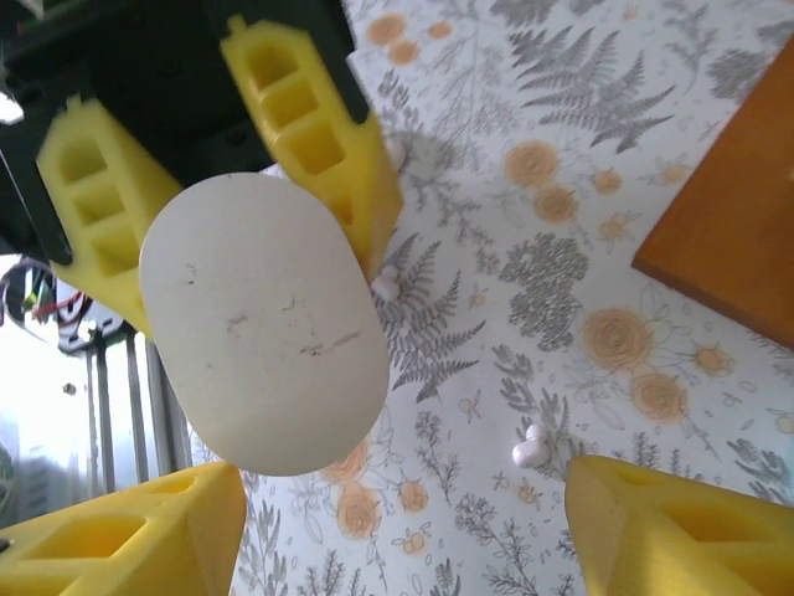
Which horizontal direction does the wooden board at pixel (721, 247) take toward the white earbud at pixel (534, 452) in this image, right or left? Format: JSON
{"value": "left"}
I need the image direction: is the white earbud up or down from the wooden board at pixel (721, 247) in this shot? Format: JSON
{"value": "down"}
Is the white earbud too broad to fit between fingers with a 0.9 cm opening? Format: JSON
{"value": true}
